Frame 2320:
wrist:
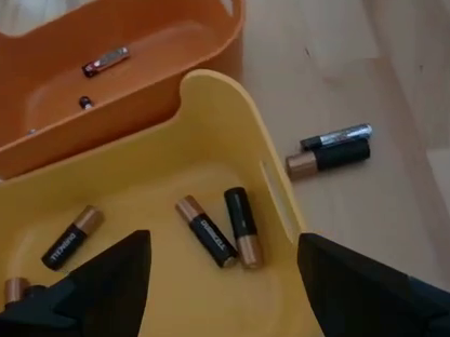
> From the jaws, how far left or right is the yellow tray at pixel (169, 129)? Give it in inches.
left 0.9 inches
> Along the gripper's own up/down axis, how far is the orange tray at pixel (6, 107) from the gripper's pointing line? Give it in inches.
up 0.7 inches
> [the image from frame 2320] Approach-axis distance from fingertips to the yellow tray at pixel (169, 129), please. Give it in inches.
4.3 inches
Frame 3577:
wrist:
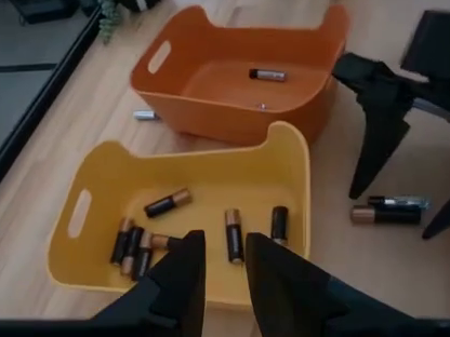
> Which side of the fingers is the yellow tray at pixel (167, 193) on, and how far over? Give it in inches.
left 1.4 inches
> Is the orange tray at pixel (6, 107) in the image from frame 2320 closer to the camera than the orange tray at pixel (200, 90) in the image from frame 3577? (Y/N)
Y
